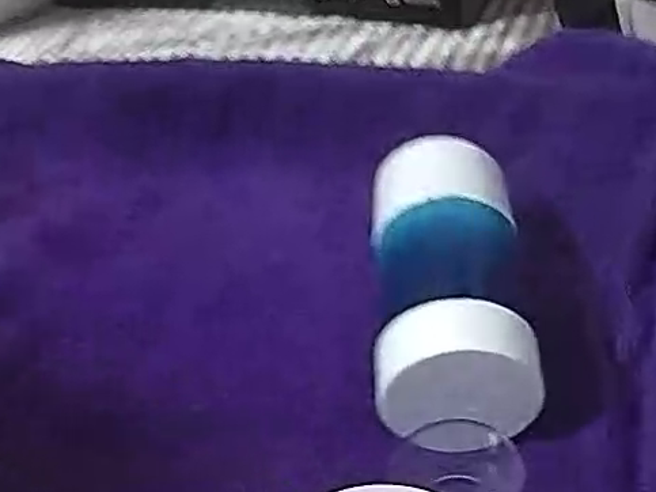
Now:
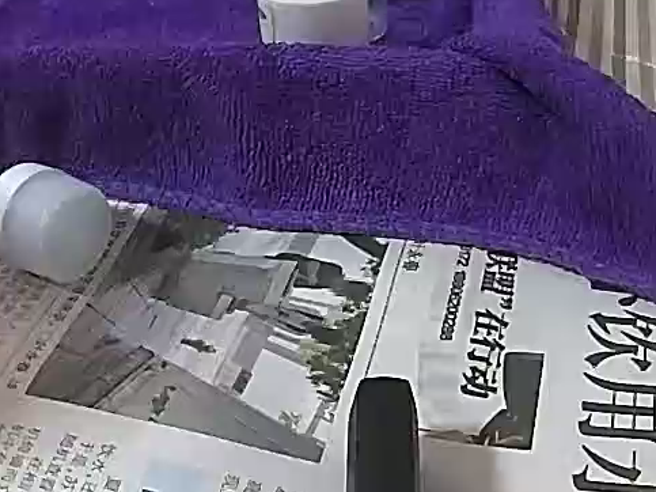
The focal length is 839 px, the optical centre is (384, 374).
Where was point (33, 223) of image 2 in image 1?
out of view
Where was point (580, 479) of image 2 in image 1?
out of view
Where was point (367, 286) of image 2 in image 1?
out of view
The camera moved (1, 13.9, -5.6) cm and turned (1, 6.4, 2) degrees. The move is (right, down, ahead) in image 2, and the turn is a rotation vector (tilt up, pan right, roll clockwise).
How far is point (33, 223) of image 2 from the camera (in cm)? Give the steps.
In image 1: out of view, so can't triangulate
Depth by eye ≈ 16.4 cm
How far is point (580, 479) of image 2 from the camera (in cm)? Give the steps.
In image 1: out of view, so can't triangulate
Depth by eye ≈ 14.0 cm
